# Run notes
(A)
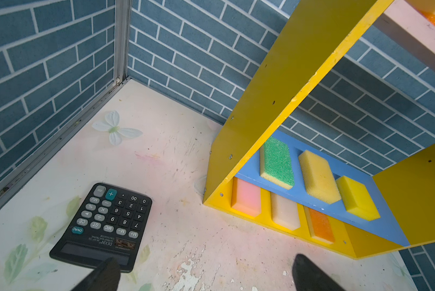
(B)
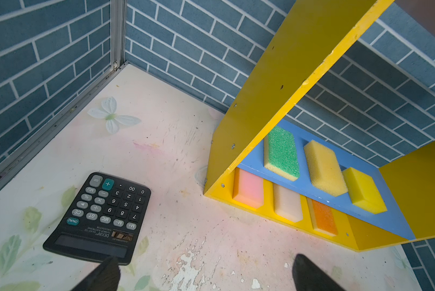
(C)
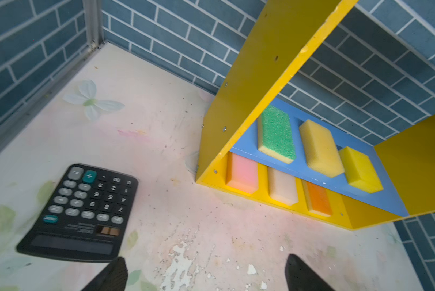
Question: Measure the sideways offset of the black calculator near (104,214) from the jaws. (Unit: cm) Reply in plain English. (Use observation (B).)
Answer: It's 16.9 cm left.

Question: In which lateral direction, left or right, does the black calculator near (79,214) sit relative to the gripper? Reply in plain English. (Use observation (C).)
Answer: I'd say left.

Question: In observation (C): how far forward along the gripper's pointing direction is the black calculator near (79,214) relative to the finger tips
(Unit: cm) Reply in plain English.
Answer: I'd say 15.4 cm.

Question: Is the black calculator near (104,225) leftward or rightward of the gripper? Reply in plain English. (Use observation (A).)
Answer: Hmm, left.

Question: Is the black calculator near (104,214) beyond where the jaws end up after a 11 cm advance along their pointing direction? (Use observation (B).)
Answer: yep

